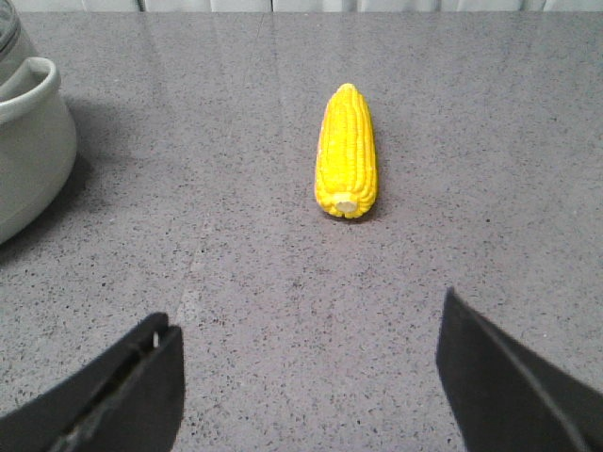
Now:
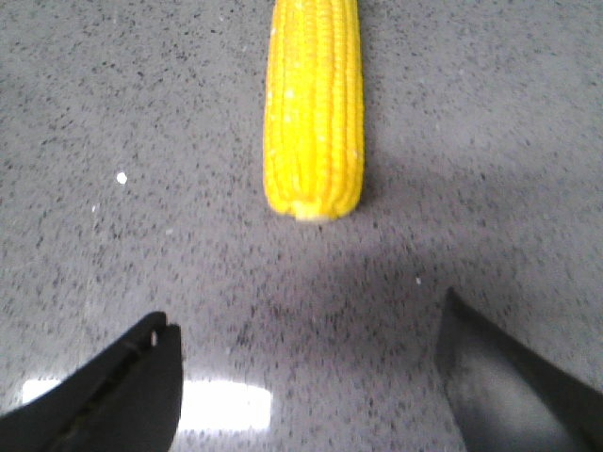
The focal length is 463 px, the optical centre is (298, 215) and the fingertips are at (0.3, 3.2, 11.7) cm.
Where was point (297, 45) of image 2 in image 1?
[336, 125]
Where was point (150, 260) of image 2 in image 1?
[238, 241]
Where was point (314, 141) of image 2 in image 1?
[346, 159]
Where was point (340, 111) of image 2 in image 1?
[361, 150]
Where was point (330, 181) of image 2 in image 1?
[356, 177]
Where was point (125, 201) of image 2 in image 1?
[225, 213]
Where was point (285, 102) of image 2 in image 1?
[329, 146]
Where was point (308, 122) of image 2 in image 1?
[343, 152]
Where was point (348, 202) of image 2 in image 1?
[367, 195]
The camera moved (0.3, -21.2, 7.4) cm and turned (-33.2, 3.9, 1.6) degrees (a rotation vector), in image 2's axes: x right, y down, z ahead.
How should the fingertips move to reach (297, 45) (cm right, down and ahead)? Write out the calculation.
Same point in image 1: (336, 125)
Lens distortion: small
Corrected for the turn = (336, 125) rotated by (33.2, -3.9, -1.6) degrees = (303, -235)
Disparity in y = -235 - 45 = -280 px
Pixels from centre = -235 - 215 = -450 px
Depth = (focal length × move down - pixels from centre × move ahead) / disparity = (463 × (-21.2) - (-450) × 7.4) / (-280) = (-9815.6 - (-3330)) / (-280) = -6485.6 / (-280) = 23.2 cm
Right of the camera = (x - centre x) × depth / focal length = (297 - 298) × 23.2 / 463 = -0.1 cm
Down from the camera = (y - centre y) × depth / focal length = (45 - 215) × 23.2 / 463 = -8.5 cm
Offset = (right, down, depth) - fingertips = (-0.1, -8.5, 23.2) - (0.3, 3.2, 11.7) = (-0.4, -11.7, 11.5) cm
Would closing now pinch that exact spot? no
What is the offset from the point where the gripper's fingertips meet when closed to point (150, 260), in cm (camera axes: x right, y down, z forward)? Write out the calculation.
Same point in image 1: (238, 241)
Lens distortion: small
Corrected for the turn = (238, 241) rotated by (33.2, -3.9, -1.6) degrees = (190, -51)
Disparity in y = -51 - 260 = -311 px
Pixels from centre = -51 - 215 = -266 px
Depth = (focal length × move down - pixels from centre × move ahead) / disparity = (463 × (-21.2) - (-266) × 7.4) / (-311) = (-9815.6 - (-1968.4)) / (-311) = -7847.2 / (-311) = 25.2 cm
Right of the camera = (x - centre x) × depth / focal length = (150 - 298) × 25.2 / 463 = -8.1 cm
Down from the camera = (y - centre y) × depth / focal length = (260 - 215) × 25.2 / 463 = 2.4 cm
Offset = (right, down, depth) - fingertips = (-8.1, 2.4, 25.2) - (0.3, 3.2, 11.7) = (-8.4, -0.8, 13.5) cm
Would closing now pinch that exact spot? no
